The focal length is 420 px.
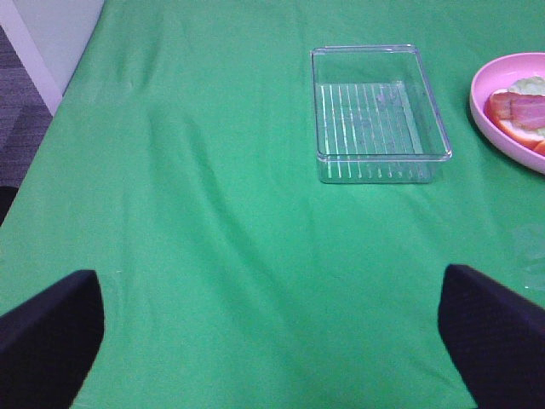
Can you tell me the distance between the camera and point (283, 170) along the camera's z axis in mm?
470

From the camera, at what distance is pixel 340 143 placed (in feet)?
1.623

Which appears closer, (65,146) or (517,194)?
(517,194)

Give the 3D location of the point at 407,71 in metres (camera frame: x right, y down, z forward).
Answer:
(0.175, -0.147, 0.543)

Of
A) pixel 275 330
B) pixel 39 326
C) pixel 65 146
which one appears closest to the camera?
pixel 39 326

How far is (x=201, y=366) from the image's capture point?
1.121 feet

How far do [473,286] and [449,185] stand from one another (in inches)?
14.84

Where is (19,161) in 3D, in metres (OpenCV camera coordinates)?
(-0.862, -0.084, 1.454)

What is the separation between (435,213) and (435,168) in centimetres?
4.9

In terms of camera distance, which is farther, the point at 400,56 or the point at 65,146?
the point at 400,56

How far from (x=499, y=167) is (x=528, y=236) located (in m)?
0.088

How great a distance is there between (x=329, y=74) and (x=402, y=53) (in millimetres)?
95

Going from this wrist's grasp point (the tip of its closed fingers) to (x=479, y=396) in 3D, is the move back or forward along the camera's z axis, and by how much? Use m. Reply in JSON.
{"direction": "back", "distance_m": 0.018}

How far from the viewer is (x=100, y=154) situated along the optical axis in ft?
1.611

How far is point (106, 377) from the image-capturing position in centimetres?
33.8

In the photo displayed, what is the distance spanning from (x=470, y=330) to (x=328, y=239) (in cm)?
30.8

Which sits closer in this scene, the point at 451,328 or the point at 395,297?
the point at 451,328

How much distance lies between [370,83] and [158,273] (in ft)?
1.194

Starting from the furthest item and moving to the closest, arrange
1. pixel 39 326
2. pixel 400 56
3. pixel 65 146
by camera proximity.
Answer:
pixel 400 56
pixel 65 146
pixel 39 326

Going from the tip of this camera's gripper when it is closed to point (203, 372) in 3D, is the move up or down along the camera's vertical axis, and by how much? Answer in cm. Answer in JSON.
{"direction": "down", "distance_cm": 11.8}

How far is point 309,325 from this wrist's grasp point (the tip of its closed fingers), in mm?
257

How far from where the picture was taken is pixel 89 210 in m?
0.440

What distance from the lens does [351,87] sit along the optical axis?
1.834ft

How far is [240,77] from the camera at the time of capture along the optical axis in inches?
22.80

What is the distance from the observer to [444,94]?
0.547 meters

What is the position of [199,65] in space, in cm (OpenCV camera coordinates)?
(-10.1, -17.1, 59.8)

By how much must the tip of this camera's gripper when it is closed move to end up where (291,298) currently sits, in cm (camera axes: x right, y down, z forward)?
(1.9, 6.9, 25.4)
